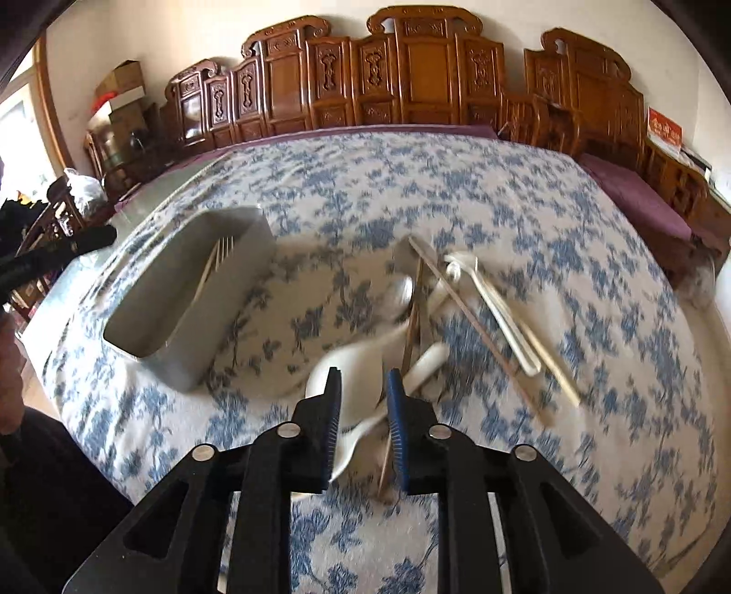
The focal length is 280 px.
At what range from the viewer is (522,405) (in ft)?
0.56

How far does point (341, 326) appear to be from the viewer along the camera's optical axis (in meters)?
0.23

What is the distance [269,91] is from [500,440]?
164.8cm

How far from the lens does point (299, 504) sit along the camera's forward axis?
14.4cm

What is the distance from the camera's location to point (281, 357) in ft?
0.72

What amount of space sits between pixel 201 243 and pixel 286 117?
1245mm

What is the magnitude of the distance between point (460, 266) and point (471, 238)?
0.236ft

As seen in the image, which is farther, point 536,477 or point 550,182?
point 550,182

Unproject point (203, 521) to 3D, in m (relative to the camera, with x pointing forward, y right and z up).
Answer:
(0.040, -0.034, -0.045)

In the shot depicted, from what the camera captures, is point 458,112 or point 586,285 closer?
point 586,285

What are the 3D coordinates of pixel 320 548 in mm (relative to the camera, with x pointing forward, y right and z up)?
(123, -26, -145)

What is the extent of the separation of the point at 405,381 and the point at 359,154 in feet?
1.58

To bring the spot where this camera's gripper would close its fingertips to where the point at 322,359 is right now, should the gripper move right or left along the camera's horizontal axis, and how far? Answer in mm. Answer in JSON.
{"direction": "left", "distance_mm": 31}

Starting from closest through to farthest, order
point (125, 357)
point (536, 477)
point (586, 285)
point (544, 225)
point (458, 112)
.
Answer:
point (536, 477) < point (125, 357) < point (586, 285) < point (544, 225) < point (458, 112)

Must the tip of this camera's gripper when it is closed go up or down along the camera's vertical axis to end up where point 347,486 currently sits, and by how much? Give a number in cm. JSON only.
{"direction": "down", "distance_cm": 7.4}

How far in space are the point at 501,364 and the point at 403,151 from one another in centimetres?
46.7

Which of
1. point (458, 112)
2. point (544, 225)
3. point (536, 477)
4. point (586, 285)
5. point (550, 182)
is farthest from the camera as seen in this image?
point (458, 112)

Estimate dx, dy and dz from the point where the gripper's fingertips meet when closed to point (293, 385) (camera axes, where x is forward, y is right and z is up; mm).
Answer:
(73, -54, -22)

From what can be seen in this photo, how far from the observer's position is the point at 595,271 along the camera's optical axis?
242mm

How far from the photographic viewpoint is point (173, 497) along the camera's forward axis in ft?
0.14

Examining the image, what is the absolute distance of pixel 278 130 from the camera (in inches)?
47.98

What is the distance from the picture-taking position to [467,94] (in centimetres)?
91.0

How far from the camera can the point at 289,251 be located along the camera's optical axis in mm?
312

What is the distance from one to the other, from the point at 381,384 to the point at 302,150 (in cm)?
60.0

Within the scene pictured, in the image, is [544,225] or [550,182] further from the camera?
[550,182]

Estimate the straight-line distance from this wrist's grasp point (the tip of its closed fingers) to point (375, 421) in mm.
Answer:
59

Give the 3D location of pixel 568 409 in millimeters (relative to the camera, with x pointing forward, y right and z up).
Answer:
(159, 152, -75)
